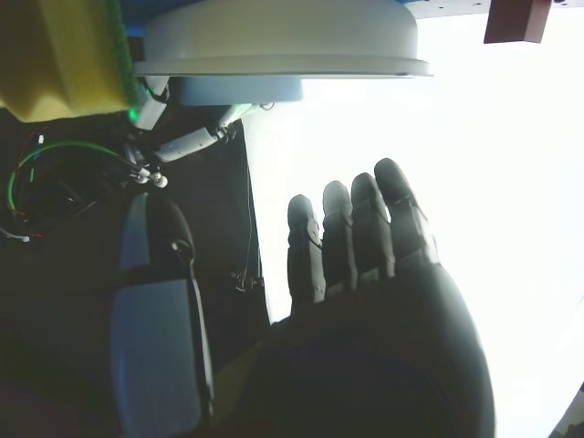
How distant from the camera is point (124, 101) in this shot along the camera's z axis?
11.6 cm
